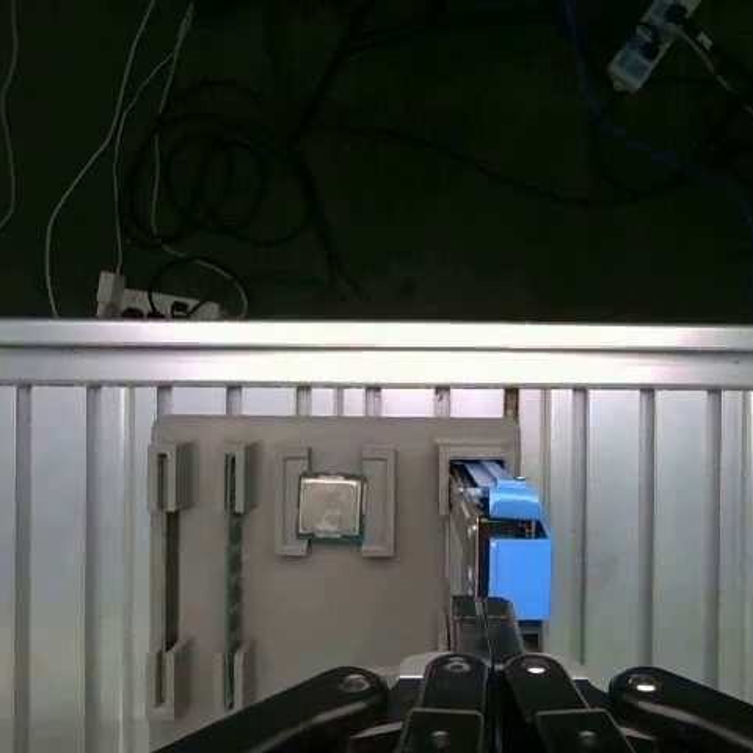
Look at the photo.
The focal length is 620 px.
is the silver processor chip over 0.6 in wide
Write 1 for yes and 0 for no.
1
